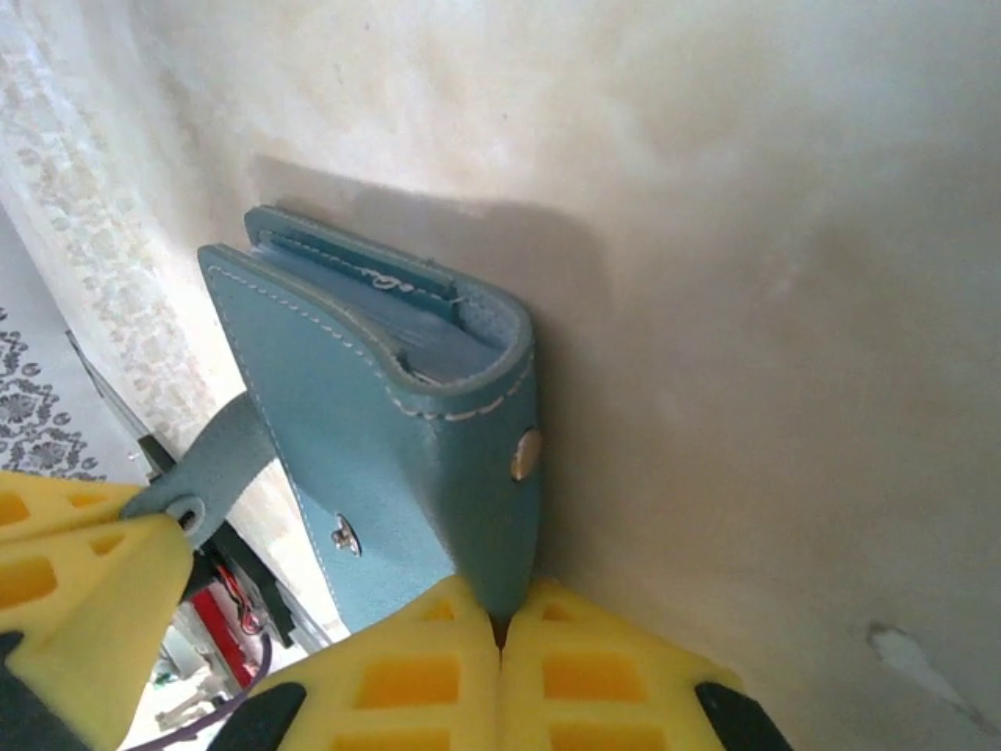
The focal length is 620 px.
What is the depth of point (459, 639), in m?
0.073
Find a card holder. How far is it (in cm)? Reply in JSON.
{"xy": [387, 363], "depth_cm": 6.9}
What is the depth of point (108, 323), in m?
0.345
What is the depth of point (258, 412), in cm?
12.1
